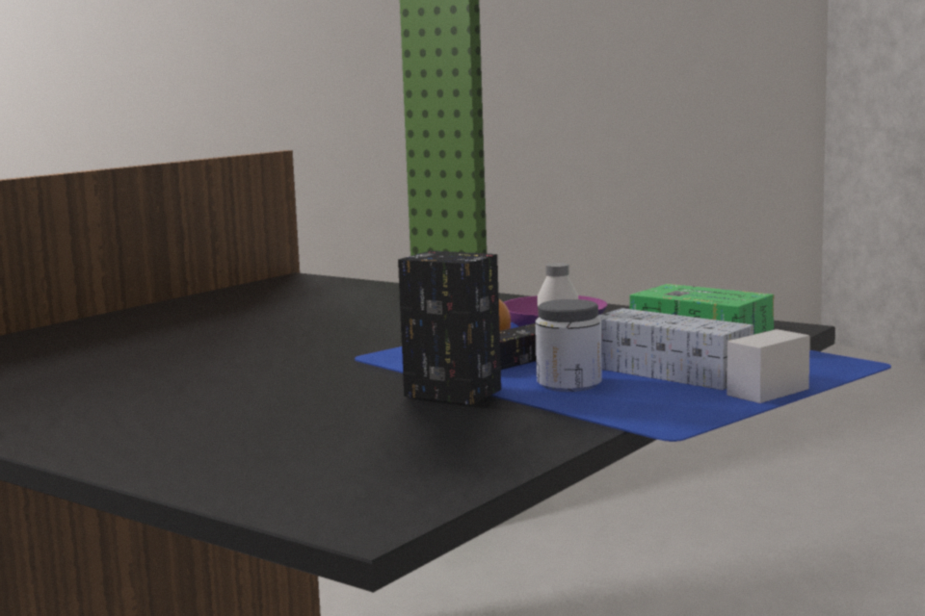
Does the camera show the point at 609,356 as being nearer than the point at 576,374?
No

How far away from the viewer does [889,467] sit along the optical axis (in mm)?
3531

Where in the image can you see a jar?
(568, 345)

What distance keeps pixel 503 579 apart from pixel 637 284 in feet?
6.486

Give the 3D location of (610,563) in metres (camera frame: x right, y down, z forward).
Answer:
(0.353, 0.610, 2.920)

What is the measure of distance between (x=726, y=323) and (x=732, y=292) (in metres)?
0.212

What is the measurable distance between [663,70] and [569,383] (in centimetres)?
326.5

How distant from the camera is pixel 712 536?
3.063 metres

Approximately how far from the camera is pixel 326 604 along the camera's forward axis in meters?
2.746

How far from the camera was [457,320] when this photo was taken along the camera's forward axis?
1406 mm

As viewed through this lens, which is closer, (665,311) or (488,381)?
(488,381)

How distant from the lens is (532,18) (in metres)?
4.195

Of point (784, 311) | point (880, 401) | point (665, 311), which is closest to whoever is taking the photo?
point (665, 311)

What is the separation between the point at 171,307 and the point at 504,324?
0.707 metres

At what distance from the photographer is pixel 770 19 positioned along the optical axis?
15.537ft

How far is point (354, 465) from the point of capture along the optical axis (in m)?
1.222

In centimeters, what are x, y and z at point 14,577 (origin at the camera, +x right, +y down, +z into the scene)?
(-72.2, 43.4, 197.5)

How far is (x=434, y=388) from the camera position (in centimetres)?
144.0
